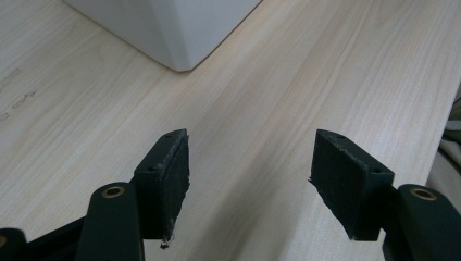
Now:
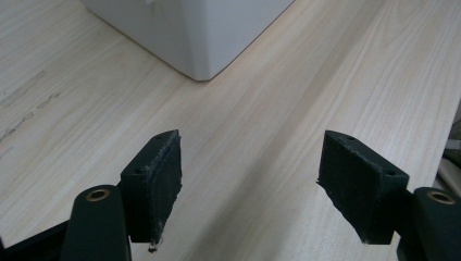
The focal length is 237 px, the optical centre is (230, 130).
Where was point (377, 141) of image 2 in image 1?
[371, 128]
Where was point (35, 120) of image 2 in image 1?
[11, 120]
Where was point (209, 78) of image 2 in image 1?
[190, 69]
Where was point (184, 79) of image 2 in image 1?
[165, 71]
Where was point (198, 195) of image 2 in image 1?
hidden
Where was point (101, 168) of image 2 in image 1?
[81, 167]
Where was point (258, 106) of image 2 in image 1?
[243, 95]
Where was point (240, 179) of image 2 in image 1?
[225, 174]
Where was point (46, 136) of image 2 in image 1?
[23, 137]
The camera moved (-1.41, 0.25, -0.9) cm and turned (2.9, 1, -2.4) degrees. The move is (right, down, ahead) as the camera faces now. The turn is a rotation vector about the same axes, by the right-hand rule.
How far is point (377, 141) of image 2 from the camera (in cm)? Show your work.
In image 1: (371, 128)
Lens distortion: small
Without the rotation = (371, 128) rotated by (-2.9, -1, 2.4) degrees = (365, 146)
Parallax in x = 365 − 377 = -12 px
Pixels from centre = 365 − 230 = 135 px
Depth = (focal length × move right − pixels from centre × move ahead) / parallax = (237 × (-1.41) − 135 × (-0.9)) / (-12) = (-334.17 − (-121.5)) / (-12) = -212.67 / (-12) = 17.7 cm
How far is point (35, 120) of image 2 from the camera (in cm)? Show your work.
In image 1: (11, 120)
Lens distortion: small
Without the rotation = (11, 120) rotated by (-2.9, -1, 2.4) degrees = (4, 123)
Parallax in x = 4 − 35 = -31 px
Pixels from centre = 4 − 230 = -226 px
Depth = (focal length × move right − pixels from centre × move ahead) / parallax = (237 × (-1.41) − (-226) × (-0.9)) / (-31) = (-334.17 − 203.4) / (-31) = -537.57 / (-31) = 17.3 cm
